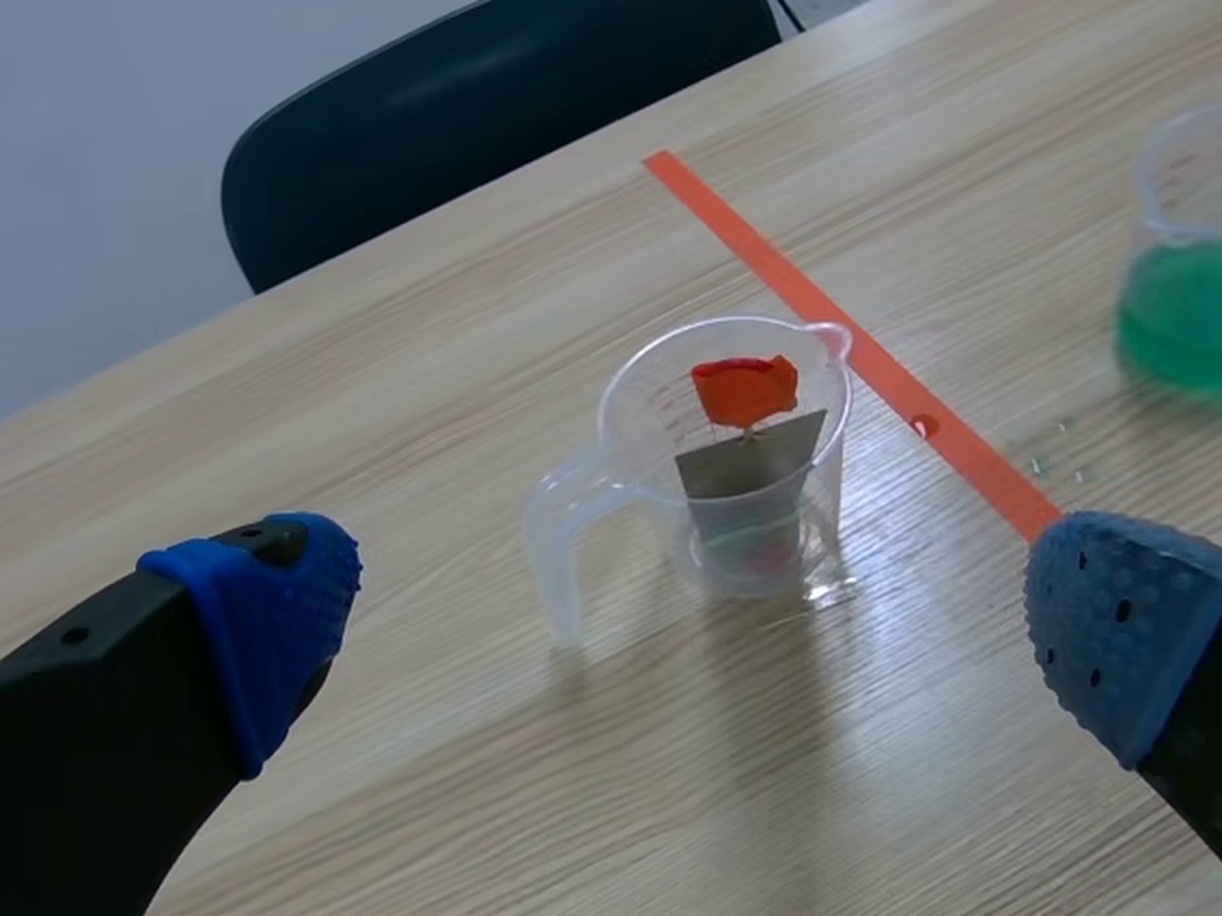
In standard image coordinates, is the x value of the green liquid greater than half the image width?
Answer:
yes
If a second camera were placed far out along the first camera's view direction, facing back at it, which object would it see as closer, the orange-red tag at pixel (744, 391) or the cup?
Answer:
the cup
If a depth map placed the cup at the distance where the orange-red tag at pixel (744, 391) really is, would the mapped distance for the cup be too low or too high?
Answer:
too low
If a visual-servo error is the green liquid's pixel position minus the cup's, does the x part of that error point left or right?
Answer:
right
